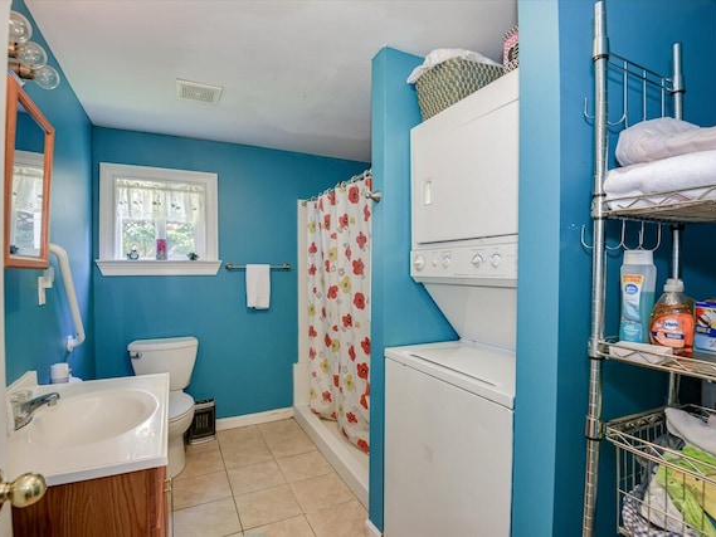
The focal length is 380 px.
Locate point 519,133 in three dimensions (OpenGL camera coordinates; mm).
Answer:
(471, 394, -1103)

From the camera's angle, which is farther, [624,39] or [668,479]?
[624,39]

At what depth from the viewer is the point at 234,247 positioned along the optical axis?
118 inches

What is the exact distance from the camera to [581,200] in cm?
97

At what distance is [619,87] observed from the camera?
1029 millimetres

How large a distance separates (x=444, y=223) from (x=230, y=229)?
2011 millimetres

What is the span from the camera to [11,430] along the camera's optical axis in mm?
1082

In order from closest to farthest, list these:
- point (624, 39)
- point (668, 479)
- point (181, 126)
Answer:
point (668, 479) → point (624, 39) → point (181, 126)

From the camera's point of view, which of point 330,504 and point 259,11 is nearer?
point 259,11

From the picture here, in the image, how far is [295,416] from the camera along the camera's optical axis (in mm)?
3175

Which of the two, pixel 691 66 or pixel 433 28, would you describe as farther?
pixel 433 28

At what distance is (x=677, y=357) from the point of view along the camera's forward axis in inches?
30.4

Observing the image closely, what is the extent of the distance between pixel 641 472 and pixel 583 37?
3.97 feet

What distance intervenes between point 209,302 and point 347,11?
2225 millimetres

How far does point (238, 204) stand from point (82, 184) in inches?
40.1

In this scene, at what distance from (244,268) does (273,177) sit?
0.78 m

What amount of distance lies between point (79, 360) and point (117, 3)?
188cm

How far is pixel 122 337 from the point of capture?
2.66 metres

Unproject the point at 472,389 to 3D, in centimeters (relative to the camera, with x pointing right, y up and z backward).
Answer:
(36, -38, -119)

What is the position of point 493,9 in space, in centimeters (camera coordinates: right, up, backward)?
(52, 100, -145)

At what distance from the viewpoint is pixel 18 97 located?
45.7 inches

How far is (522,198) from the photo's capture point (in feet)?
3.45

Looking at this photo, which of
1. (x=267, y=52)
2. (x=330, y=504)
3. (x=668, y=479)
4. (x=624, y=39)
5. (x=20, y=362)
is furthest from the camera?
(x=330, y=504)
